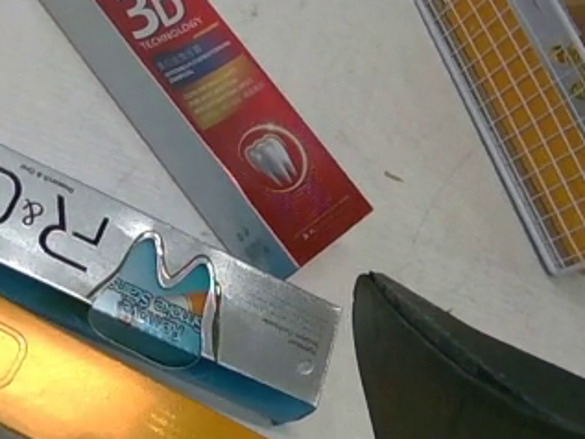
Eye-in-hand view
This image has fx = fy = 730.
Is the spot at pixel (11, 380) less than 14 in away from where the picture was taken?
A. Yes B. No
A
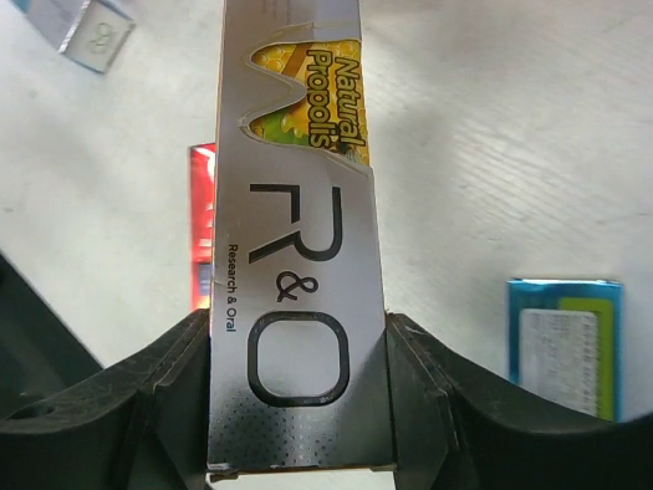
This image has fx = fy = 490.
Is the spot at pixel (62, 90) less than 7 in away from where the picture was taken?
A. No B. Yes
A
